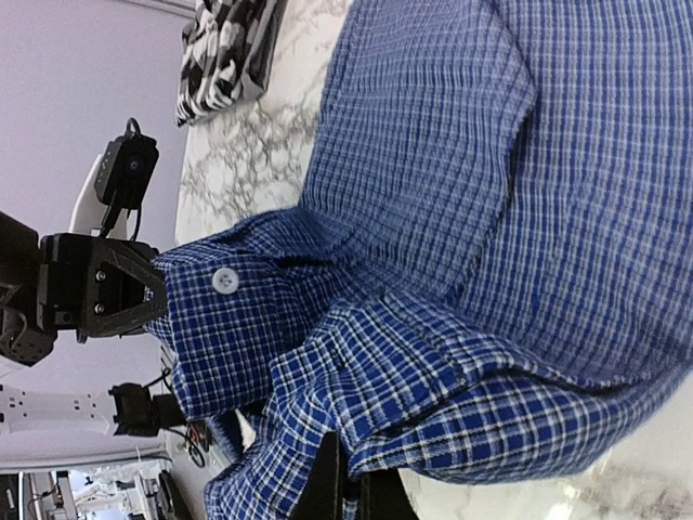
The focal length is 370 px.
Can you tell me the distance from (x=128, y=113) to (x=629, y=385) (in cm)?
83.5

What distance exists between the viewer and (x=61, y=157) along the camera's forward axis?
1.872ft

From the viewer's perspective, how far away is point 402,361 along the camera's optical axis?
3.81 inches

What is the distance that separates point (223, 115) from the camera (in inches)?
20.37

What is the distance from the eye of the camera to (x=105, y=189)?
0.219 meters

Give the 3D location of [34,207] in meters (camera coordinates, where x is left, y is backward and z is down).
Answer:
(0.584, -0.549, -0.096)

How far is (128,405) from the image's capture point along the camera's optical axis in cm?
50.8

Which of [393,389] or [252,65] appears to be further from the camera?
[252,65]

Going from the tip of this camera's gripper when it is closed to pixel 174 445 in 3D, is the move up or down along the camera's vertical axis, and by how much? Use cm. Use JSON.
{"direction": "down", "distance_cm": 36.4}

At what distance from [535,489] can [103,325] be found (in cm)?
27.1

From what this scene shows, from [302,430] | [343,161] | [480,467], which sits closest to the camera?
[480,467]

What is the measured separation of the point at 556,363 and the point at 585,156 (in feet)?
0.324

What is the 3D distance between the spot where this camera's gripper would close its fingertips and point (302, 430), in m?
0.014

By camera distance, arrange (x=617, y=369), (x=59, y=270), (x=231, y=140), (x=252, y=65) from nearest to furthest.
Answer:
(x=617, y=369) < (x=59, y=270) < (x=252, y=65) < (x=231, y=140)

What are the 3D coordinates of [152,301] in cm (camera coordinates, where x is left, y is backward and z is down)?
(10.4, -19.1, 2.5)

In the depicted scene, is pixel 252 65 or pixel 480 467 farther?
pixel 252 65

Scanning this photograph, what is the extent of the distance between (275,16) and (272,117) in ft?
0.484

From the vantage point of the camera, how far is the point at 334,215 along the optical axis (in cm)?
28.8

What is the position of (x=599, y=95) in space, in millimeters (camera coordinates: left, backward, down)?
(-128, -139, -79)

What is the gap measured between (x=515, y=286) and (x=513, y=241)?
2.3cm

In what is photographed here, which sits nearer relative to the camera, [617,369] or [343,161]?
[617,369]

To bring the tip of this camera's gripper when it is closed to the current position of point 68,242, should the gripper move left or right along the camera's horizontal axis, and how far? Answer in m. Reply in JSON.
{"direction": "left", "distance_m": 0.176}

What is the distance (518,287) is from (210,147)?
51.4 cm

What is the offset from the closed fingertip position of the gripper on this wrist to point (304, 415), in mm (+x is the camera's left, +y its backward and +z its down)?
(11, -9, -5)

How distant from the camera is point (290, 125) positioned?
0.367 m

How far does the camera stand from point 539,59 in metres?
0.161

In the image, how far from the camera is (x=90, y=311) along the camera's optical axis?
195 millimetres
